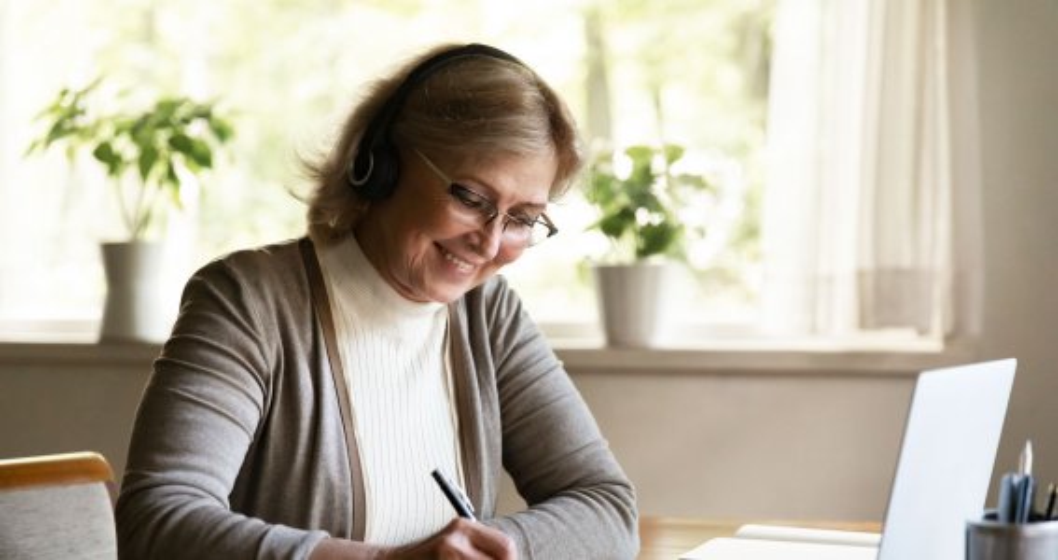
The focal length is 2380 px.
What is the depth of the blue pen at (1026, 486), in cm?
232.1
